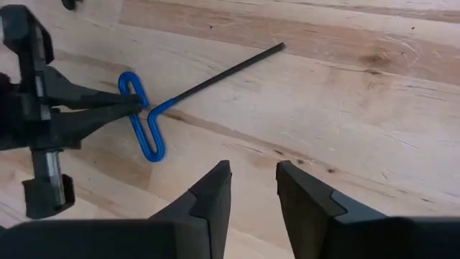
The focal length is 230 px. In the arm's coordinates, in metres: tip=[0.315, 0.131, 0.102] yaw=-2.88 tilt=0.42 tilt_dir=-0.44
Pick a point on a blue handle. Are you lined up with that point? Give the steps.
Blue handle: pixel (128, 76)
Spot straight below the gripper: (286, 139)
Gap right in the image ~ -0.176 m
Gap up in the image ~ 0.065 m
Image right, in the arm's axes = (cos(yaw), sin(yaw)) = (cos(-2.88), sin(-2.88)) = (-0.966, -0.259)
Image up, in the arm's axes = (-sin(yaw), cos(yaw)) = (0.259, -0.966)
Move = gap right * image right + gap up * image up = -0.176 * (-0.966, -0.259) + 0.065 * (0.259, -0.966) = (0.187, -0.017) m
Target = tip + move = (0.315, 0.131) + (0.187, -0.017) = (0.502, 0.114) m
Length of the move = sqrt(0.187**2 + (-0.017)**2) = 0.188 m
Lined up (within 0.02 m)? 0.188 >= 0.02, so no
